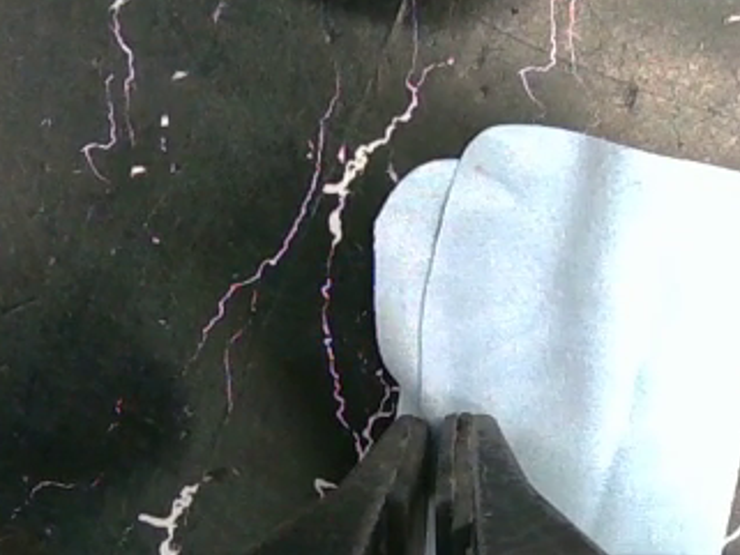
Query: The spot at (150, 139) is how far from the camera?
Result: 15.1 centimetres
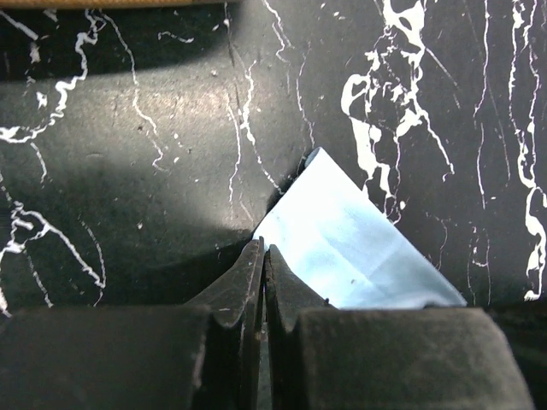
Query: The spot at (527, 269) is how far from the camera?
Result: 24.3 centimetres
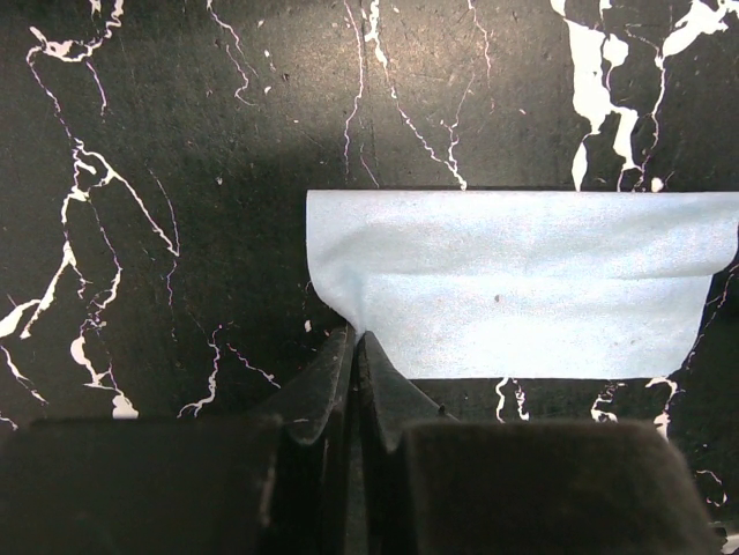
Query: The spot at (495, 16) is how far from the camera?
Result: 12.5 centimetres
